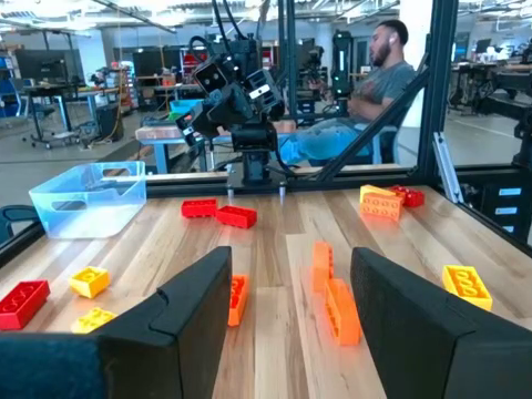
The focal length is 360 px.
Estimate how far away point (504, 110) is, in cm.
82.8
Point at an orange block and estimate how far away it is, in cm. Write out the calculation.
Position in the image: (340, 304)
Opposite edges: (333, 278), (350, 345)
Size in pixels = sqrt((350 - 333)^2 + (345 - 278)^2) = 69 px
Physical size ≈ 7.1 cm
Depth = focal length * physical size / size in pixels = 360 * 7.1 / 69 = 37.0 cm
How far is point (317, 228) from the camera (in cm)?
58.2
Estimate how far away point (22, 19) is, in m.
3.996
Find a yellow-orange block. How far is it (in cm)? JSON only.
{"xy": [463, 283], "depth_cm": 38.7}
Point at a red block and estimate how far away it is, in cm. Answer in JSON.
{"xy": [10, 316], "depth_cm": 37.0}
